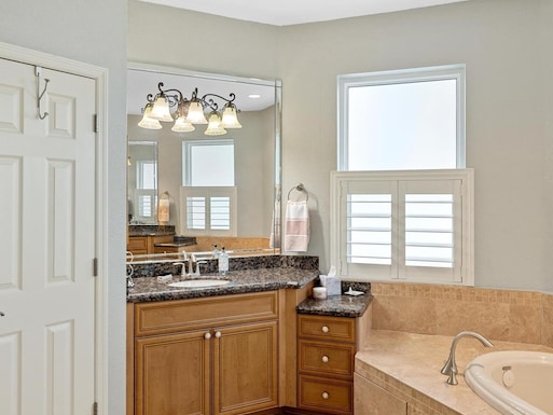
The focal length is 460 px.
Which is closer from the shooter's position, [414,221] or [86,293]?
[86,293]

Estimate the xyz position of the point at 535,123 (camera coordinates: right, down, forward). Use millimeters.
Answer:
(1678, -546, 3017)

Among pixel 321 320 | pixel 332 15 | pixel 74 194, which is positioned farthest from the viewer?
pixel 332 15

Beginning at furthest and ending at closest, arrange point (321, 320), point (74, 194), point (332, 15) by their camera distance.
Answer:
point (332, 15) → point (321, 320) → point (74, 194)

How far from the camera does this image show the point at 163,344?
101 inches

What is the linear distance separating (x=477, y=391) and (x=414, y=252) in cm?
119

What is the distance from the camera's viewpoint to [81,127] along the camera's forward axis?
6.96ft

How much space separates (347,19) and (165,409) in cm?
288

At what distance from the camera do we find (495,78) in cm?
311

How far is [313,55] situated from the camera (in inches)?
136

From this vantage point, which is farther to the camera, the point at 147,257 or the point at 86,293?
the point at 147,257

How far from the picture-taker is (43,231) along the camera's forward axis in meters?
2.00

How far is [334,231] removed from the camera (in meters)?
3.40

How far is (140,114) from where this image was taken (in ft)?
10.1

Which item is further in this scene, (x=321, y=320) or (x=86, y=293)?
(x=321, y=320)

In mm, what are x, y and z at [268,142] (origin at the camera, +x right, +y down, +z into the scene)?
(-58, -489, 3469)

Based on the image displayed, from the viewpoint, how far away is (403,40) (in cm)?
329

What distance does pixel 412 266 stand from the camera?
3251 millimetres

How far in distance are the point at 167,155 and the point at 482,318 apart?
2.40m

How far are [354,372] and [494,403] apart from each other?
88 cm

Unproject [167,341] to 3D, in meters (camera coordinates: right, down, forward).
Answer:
(-0.61, 0.75, 2.57)

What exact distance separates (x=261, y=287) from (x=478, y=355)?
4.39ft

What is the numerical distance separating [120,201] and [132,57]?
125 centimetres
